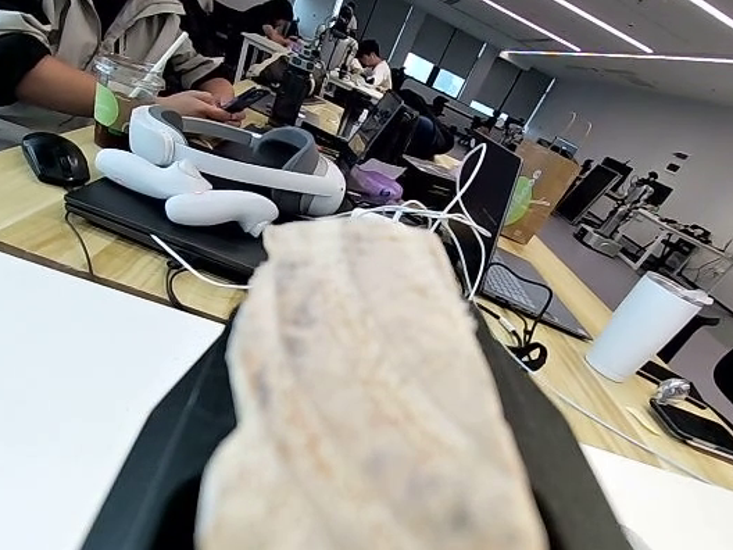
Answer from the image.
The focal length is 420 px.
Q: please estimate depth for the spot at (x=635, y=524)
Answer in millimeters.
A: 415 mm
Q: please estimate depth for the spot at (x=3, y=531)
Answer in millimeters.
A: 208 mm
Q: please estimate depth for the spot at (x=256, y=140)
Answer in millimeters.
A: 708 mm
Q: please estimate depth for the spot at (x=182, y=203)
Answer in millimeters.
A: 467 mm
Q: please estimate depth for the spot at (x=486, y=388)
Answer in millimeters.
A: 67 mm
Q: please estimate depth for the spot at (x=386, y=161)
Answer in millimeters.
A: 1056 mm
